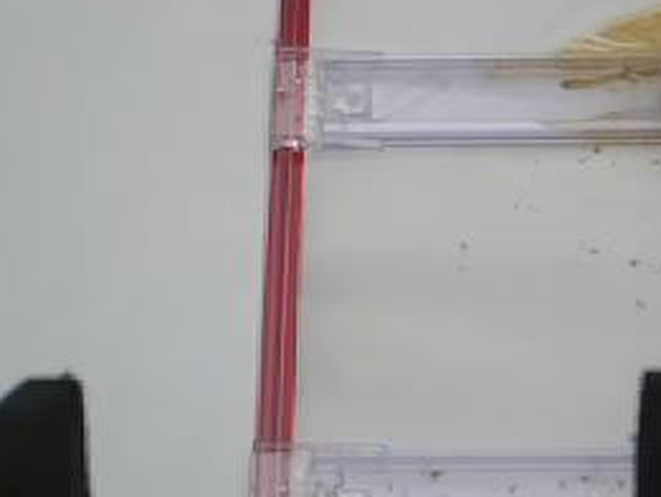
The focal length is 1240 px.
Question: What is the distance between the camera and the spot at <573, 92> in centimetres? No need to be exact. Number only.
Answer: 40

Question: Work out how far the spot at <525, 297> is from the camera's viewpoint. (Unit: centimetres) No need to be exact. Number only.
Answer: 37

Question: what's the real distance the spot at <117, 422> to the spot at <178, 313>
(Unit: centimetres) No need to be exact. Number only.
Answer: 4

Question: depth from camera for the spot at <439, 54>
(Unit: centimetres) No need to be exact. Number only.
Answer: 42

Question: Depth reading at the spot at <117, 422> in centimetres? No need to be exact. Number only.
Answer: 35

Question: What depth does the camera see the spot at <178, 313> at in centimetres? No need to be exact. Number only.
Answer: 37

